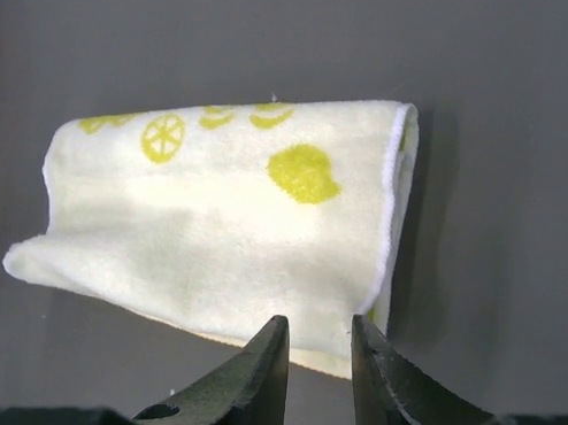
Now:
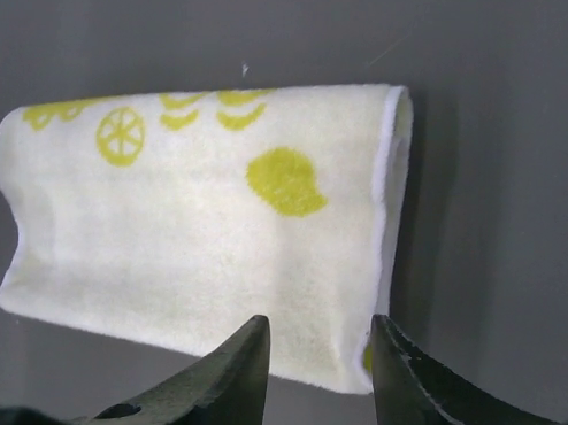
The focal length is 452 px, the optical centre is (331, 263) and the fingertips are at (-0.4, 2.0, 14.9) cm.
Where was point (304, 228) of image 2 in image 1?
[318, 213]
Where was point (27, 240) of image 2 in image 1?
[63, 228]
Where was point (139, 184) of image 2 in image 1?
[172, 177]
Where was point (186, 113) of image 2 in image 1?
[224, 115]
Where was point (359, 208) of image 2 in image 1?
[370, 194]
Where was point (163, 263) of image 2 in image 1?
[184, 242]
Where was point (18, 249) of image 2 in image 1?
[48, 232]
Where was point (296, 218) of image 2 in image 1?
[311, 205]
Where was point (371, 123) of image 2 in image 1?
[384, 123]
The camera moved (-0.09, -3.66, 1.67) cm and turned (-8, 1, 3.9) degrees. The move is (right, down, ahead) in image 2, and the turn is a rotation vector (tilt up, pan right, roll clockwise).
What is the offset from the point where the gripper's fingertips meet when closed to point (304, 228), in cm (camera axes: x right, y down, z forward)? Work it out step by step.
In image 1: (318, 213)
Lens distortion: small
Corrected for the turn = (318, 213) rotated by (8, -1, -3.9) degrees = (304, 149)
Parallax in y = 149 - 228 = -79 px
Pixels from centre = 149 - 263 = -114 px
Depth = (focal length × move down - pixels from centre × move ahead) / parallax = (452 × (-3.66) - (-114) × 1.67) / (-79) = (-1654.32 - (-190.38)) / (-79) = -1463.94 / (-79) = 18.5 cm
Right of the camera = (x - centre x) × depth / focal length = (304 - 331) × 18.5 / 452 = -1.1 cm
Down from the camera = (y - centre y) × depth / focal length = (228 - 263) × 18.5 / 452 = -1.4 cm
From the fingertips = (right, down, depth) - fingertips = (-1.1, -1.4, 18.5) - (-0.4, 2.0, 14.9) = (-0.7, -3.4, 3.6) cm
Between the fingers? no
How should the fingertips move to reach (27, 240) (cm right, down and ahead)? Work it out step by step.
In image 1: (63, 228)
Lens distortion: small
Corrected for the turn = (63, 228) rotated by (8, -1, -3.9) degrees = (43, 182)
Parallax in y = 182 - 240 = -58 px
Pixels from centre = 182 - 263 = -81 px
Depth = (focal length × move down - pixels from centre × move ahead) / parallax = (452 × (-3.66) - (-81) × 1.67) / (-58) = (-1654.32 - (-135.27)) / (-58) = -1519.05 / (-58) = 26.2 cm
Right of the camera ≈ -17.9 cm
Down from the camera ≈ -1.3 cm
From the fingertips = (right, down, depth) - fingertips = (-17.9, -1.3, 26.2) - (-0.4, 2.0, 14.9) = (-17.5, -3.3, 11.3) cm
Between the fingers? no
